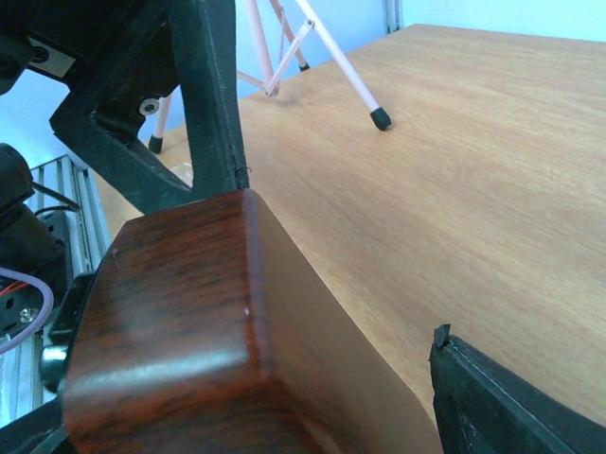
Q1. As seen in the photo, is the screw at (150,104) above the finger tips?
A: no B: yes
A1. B

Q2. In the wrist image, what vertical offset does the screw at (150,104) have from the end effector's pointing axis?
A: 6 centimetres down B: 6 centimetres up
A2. B

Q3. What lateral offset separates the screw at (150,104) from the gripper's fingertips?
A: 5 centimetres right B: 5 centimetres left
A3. B

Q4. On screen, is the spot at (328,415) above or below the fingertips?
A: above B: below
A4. B

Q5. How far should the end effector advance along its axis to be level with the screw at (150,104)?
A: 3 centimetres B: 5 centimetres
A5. B

